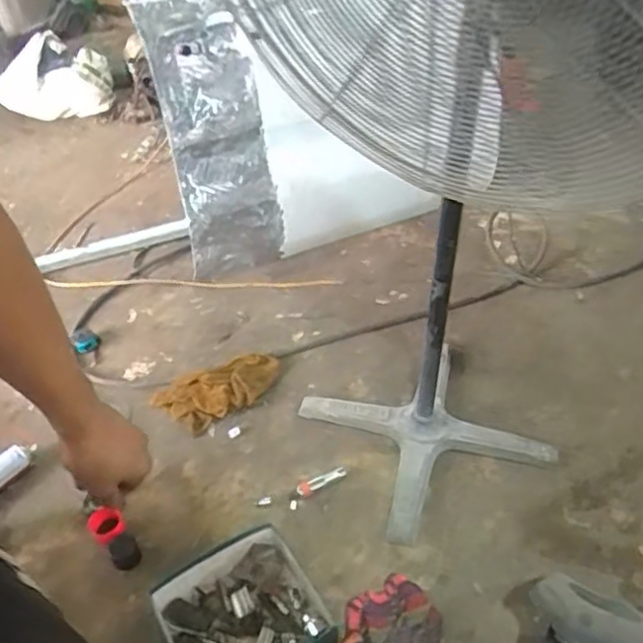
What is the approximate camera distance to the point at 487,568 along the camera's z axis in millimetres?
1334

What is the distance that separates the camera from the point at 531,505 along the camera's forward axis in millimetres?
1422

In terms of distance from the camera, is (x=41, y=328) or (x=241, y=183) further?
(x=241, y=183)

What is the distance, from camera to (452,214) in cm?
102.6

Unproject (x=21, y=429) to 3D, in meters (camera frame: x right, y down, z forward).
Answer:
(-0.757, 0.273, 1.659)

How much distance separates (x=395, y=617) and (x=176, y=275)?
4.134 ft

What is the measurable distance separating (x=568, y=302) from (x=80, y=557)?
1.395m

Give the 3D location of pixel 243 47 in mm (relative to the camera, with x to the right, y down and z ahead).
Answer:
(-215, -755, 1852)

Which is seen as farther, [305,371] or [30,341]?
[305,371]

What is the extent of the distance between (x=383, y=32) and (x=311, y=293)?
3.226ft

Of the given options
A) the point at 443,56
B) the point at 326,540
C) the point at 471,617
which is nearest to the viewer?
the point at 443,56

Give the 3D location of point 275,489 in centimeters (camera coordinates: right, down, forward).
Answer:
(-10.3, 37.2, 148.7)

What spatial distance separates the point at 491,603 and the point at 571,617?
27.2 cm

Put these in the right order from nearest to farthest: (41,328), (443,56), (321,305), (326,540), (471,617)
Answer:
(41,328) < (443,56) < (471,617) < (326,540) < (321,305)

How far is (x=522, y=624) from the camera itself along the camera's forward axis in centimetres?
125.8

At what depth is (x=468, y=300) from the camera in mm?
1881

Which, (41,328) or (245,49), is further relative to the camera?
(245,49)

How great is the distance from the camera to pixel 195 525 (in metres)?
1.464

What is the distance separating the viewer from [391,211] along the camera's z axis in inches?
80.75

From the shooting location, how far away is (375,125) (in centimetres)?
143.5

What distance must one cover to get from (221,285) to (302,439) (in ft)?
2.203

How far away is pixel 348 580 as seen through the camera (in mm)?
1325

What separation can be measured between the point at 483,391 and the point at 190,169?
3.273 ft
